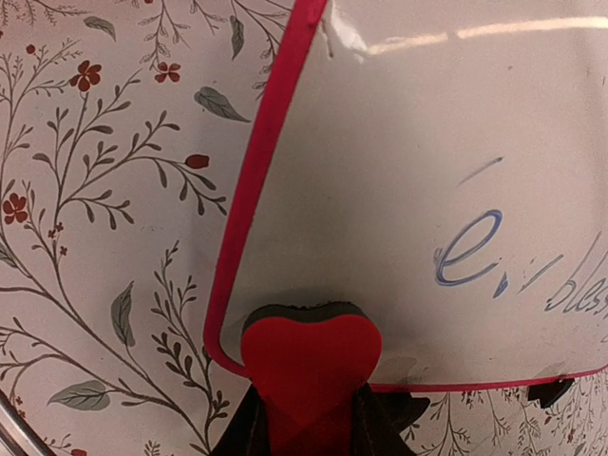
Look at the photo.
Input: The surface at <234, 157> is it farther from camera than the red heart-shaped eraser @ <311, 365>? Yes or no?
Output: yes
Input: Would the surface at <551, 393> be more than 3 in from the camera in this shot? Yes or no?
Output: yes
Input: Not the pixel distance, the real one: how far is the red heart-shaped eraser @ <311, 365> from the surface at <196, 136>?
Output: About 116 mm apart.
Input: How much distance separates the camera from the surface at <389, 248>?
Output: 85 mm or so.
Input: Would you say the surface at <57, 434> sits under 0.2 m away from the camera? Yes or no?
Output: yes
